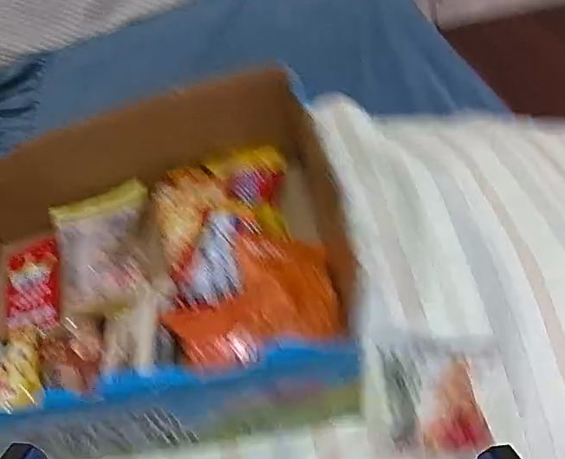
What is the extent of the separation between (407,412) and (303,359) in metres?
0.101

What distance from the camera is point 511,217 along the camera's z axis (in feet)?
1.235

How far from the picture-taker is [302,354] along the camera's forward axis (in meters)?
0.237

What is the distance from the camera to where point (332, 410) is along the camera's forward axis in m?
0.290

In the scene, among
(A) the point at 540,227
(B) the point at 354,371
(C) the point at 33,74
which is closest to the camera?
(B) the point at 354,371

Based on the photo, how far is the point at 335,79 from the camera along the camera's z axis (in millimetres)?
1006

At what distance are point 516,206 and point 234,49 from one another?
0.956m

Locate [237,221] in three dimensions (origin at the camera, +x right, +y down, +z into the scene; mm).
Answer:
(-30, -6, 361)

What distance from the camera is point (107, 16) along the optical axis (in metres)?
1.508

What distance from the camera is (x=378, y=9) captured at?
1146 mm

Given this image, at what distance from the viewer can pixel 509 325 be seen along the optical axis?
326 mm

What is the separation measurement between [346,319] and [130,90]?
3.582 feet

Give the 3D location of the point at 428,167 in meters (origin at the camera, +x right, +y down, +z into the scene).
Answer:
(0.117, -0.051, 0.420)

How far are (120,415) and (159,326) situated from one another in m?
0.074

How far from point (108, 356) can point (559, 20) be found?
2002 mm

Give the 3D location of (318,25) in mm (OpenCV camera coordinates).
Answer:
(83, -471, 1171)

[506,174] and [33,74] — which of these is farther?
[33,74]

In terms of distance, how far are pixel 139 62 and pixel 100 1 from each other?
0.351 metres

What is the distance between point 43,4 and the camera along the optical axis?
56.55 inches

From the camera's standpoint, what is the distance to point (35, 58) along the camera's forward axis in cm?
152.6

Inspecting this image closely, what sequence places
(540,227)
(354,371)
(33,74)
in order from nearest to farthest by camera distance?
(354,371) < (540,227) < (33,74)

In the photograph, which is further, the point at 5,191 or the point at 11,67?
the point at 11,67

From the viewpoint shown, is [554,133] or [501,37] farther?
[501,37]
